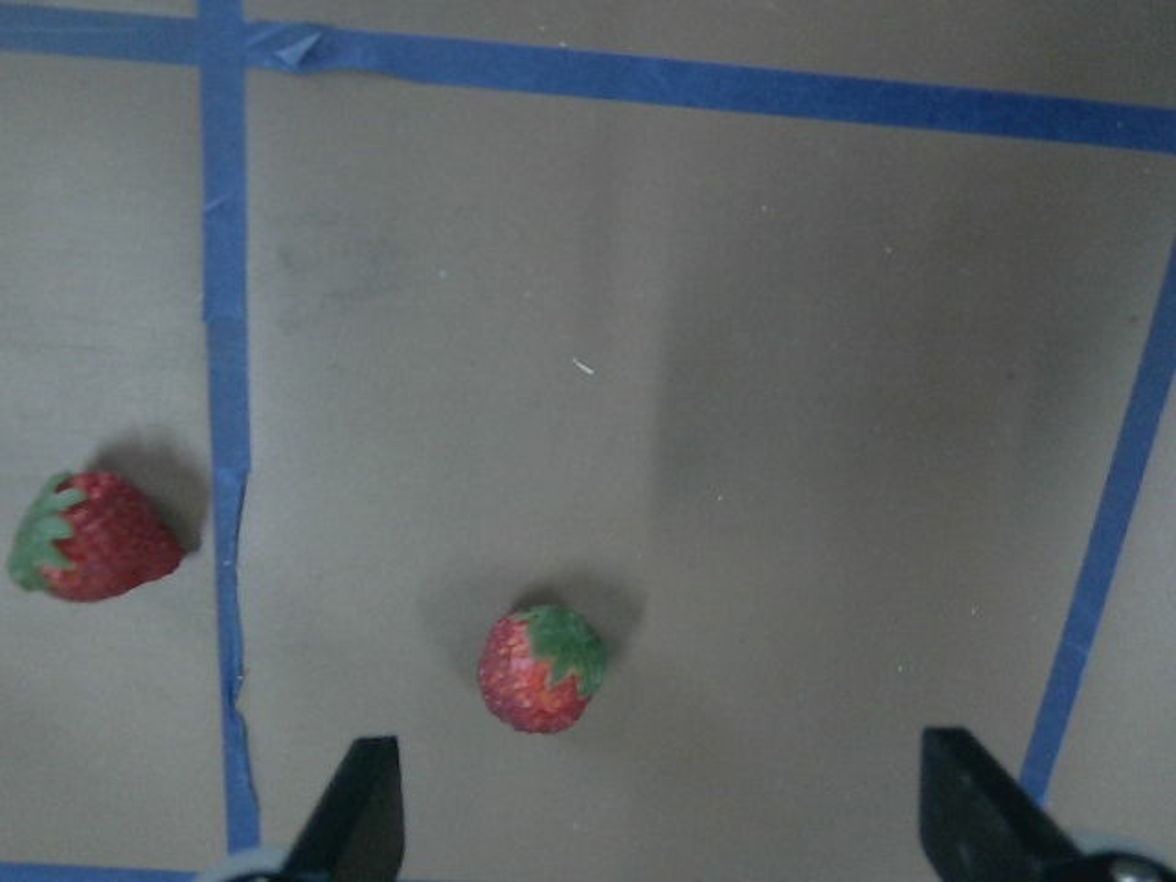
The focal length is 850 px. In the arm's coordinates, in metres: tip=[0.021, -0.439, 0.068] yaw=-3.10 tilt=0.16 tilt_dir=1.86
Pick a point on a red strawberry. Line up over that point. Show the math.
Red strawberry: pixel (92, 541)
Going straight down, the gripper lands at: (626, 585)
Offset right in the picture ≈ -0.124 m
Offset up in the picture ≈ 0.028 m
Picture right, in the arm's axes = (cos(yaw), sin(yaw)) = (cos(-3.10), sin(-3.10)) = (-0.999, -0.042)
Picture up, in the arm's axes = (-sin(yaw), cos(yaw)) = (0.042, -0.999)
Move = offset right × picture right + offset up × picture up = -0.124 × (-0.999, -0.042) + 0.028 × (0.042, -0.999) = (0.125, -0.023) m
Goal = tip + move = (0.021, -0.439) + (0.125, -0.023) = (0.146, -0.462) m
Distance to move = √(0.125² + (-0.023)²) = 0.127 m
Lined up already (within 0.02 m)? 0.127 ≥ 0.02, so no
